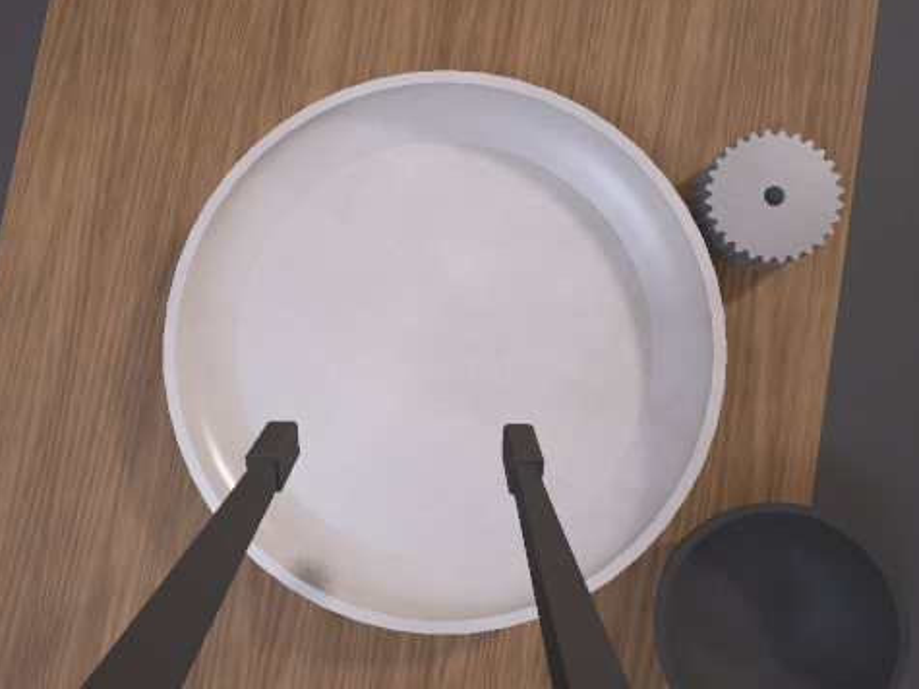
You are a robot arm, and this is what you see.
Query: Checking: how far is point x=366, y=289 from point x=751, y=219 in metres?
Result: approx. 0.137 m
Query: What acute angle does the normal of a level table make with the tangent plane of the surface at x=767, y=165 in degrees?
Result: approx. 90°
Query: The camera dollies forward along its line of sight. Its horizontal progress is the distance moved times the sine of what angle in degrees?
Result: approx. 3°
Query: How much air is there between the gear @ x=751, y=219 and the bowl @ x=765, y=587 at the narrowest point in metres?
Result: approx. 0.078 m
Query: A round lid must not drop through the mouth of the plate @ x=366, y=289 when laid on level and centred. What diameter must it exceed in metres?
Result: approx. 0.183 m
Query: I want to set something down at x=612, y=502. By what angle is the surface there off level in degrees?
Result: approx. 29°
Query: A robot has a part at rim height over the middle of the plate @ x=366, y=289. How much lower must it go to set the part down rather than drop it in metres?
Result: approx. 0.014 m
